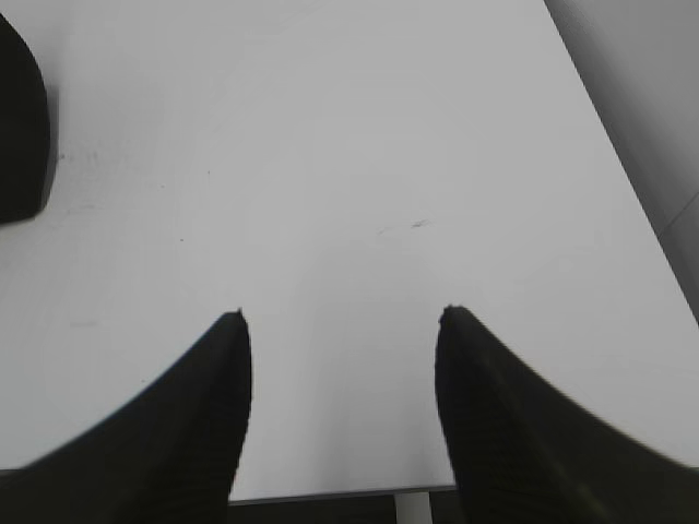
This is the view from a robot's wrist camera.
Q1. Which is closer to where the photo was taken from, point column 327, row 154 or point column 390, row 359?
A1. point column 390, row 359

